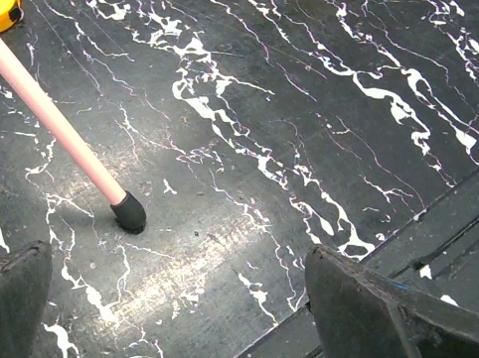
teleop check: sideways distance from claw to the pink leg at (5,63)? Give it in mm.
98 mm to the left.

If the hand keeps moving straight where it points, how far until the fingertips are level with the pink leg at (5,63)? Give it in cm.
13.3 cm.

